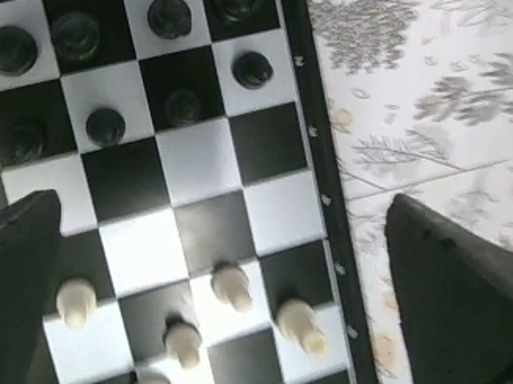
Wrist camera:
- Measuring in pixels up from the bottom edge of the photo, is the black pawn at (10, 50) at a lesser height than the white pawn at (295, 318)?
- no
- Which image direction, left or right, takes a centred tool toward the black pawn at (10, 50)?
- left
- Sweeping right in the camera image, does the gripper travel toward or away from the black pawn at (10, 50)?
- away from
